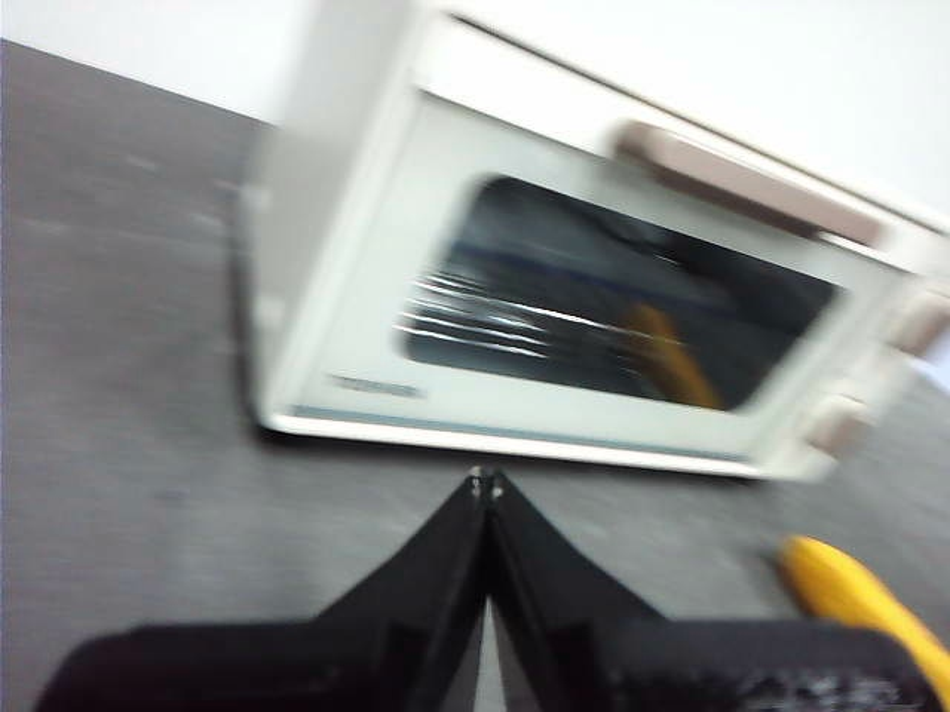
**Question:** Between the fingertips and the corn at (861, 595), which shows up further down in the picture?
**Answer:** the corn at (861, 595)

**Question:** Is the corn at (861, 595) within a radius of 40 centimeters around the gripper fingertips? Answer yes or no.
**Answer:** yes

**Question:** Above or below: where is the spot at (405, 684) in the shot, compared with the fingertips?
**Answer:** below

